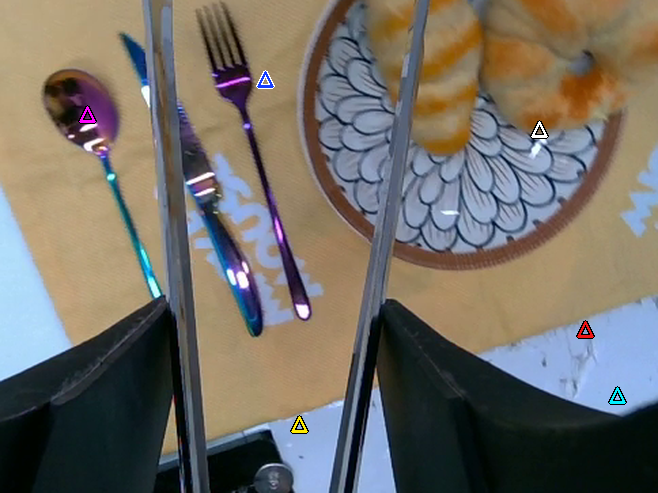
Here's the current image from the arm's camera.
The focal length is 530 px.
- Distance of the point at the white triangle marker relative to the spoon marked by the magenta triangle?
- 10.9 inches
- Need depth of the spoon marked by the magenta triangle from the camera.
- 12.2 inches
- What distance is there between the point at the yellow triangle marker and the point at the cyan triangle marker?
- 9.8 inches
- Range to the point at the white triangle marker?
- 13.4 inches
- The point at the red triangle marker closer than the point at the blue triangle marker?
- No
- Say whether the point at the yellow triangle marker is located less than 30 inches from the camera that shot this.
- Yes
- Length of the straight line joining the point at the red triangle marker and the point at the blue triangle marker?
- 11.7 inches
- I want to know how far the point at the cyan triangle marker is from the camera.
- 16.8 inches
